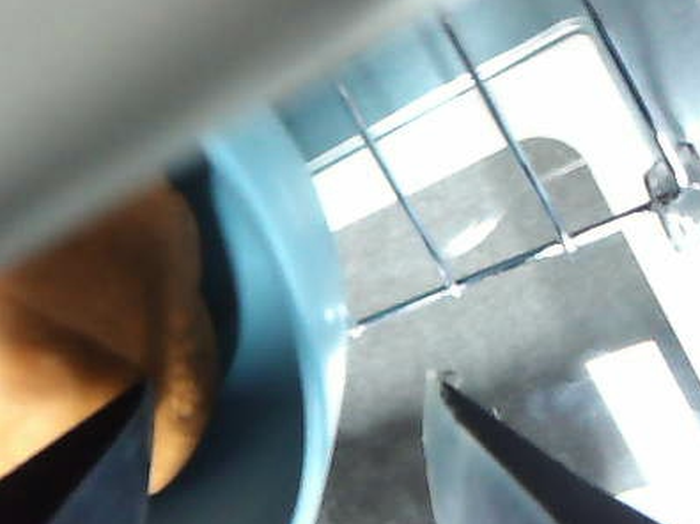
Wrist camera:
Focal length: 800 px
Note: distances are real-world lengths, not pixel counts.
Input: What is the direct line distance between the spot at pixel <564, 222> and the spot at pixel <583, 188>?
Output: 11 millimeters
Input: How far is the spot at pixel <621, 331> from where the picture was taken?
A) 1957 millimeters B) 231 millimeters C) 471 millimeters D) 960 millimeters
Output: B
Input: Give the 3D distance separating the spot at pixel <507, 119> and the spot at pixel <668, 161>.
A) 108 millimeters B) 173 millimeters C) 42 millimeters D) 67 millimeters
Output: C
